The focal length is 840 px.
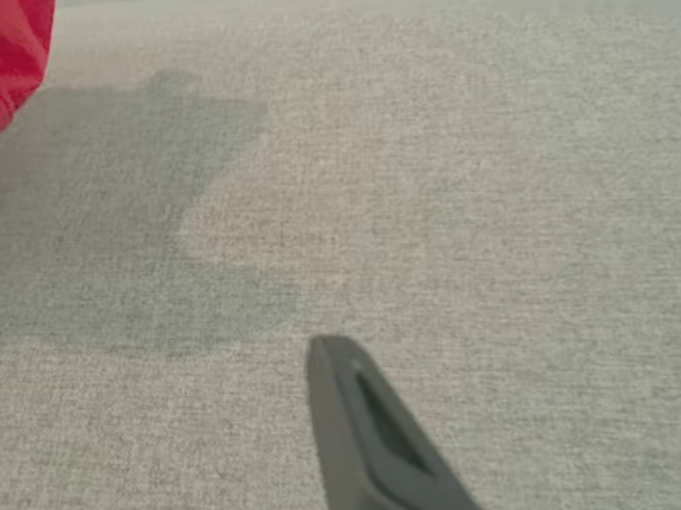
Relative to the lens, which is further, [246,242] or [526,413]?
[246,242]

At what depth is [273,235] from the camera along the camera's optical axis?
10.42 inches

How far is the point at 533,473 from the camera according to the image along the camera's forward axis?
20.3 cm

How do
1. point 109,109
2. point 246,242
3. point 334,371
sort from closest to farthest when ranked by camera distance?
point 334,371, point 246,242, point 109,109

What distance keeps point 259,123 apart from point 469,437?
153mm

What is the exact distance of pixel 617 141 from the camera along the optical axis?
0.302m

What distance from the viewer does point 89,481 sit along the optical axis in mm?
197

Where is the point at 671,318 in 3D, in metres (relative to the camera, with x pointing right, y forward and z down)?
(0.080, 0.239, 0.017)

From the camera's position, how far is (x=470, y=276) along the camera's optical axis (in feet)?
0.820

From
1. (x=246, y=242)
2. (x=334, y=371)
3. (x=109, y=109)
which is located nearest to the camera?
(x=334, y=371)

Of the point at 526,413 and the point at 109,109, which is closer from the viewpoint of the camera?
the point at 526,413

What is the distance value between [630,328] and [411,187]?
0.079 metres

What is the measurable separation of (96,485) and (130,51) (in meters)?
0.238

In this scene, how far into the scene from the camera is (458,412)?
214 millimetres

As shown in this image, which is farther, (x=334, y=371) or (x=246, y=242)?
(x=246, y=242)

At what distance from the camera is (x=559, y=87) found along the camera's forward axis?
0.331m

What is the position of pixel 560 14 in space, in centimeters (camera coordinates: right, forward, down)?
(8.8, 39.0, -10.0)

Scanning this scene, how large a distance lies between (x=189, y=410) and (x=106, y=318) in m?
0.043

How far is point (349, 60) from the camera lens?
358 mm

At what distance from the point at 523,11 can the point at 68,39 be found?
205 millimetres

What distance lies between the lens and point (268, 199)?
10.99 inches

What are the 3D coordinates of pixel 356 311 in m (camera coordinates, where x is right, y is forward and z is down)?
(0.004, 0.239, 0.016)

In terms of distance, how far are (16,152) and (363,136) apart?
0.129 meters
